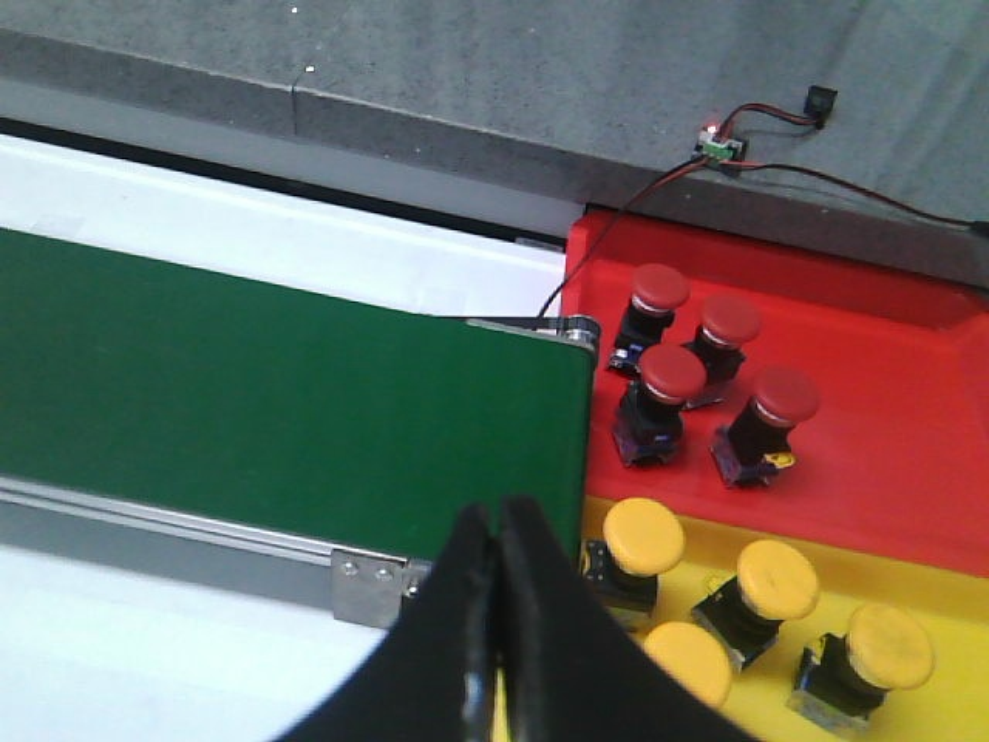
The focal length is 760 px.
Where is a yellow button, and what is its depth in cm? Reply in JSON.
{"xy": [643, 534], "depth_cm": 35.6}
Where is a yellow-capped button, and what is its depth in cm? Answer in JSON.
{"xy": [778, 578], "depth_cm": 35.5}
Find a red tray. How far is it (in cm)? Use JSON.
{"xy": [887, 479], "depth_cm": 49.1}
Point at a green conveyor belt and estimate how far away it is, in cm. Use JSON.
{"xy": [166, 385], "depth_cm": 38.3}
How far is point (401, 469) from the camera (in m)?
0.369
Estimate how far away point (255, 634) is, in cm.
37.8
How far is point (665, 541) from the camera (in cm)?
35.6
